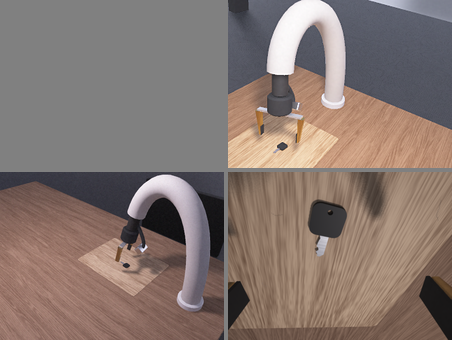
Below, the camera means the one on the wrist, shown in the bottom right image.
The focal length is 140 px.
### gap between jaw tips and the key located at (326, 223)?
5.2 cm.

